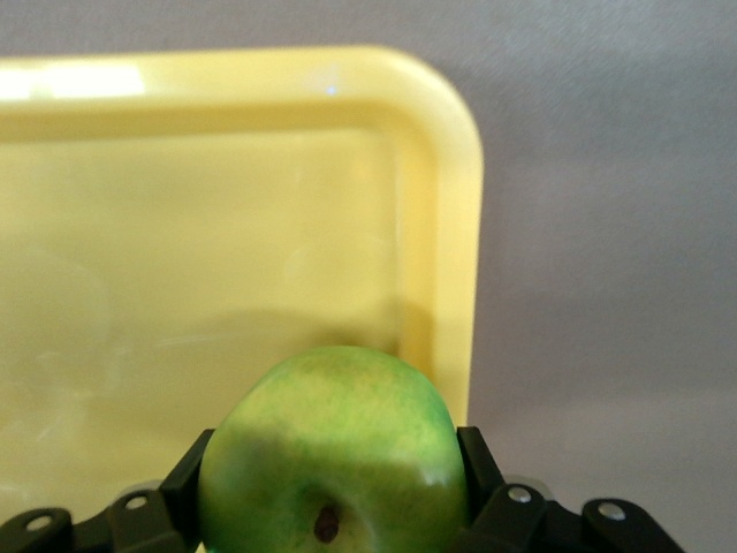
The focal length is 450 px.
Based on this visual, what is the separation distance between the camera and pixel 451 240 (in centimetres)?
14.3

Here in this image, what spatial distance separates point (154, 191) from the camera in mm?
162

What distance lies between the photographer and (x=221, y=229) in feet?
0.55

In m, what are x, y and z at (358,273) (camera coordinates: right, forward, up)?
(-0.005, 0.175, 0.002)

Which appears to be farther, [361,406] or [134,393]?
[134,393]

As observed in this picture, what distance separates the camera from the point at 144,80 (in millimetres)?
126

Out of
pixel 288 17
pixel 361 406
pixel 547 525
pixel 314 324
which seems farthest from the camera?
pixel 314 324

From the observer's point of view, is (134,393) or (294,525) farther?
(134,393)

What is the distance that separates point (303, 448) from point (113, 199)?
0.12 meters

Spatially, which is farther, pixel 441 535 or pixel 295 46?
pixel 295 46

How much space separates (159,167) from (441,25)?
109 mm

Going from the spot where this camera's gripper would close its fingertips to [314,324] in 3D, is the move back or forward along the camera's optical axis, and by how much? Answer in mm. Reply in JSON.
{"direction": "forward", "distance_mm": 20}

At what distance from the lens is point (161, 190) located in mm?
162

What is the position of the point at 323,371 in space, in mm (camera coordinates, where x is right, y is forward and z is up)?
(-14, 130, -27)

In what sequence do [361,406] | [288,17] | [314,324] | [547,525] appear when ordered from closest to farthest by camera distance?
[547,525]
[361,406]
[288,17]
[314,324]

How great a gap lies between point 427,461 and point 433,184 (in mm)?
81

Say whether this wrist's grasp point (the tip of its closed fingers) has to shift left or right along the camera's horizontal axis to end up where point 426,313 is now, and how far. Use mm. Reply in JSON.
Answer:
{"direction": "right", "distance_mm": 30}

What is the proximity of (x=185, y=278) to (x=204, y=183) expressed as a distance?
1.54 inches

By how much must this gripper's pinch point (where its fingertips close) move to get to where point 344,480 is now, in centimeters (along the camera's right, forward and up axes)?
(0.4, -5.0, 0.8)

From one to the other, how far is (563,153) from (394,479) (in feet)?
0.42

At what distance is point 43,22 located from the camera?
0.14m

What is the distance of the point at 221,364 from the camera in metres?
0.19

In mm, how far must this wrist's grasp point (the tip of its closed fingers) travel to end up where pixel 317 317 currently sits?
49

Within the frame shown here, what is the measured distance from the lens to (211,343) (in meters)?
0.19

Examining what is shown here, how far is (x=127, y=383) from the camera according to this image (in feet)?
0.64

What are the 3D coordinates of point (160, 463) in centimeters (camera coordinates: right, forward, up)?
(-10.1, 21.2, -8.9)

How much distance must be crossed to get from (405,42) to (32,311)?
179 mm
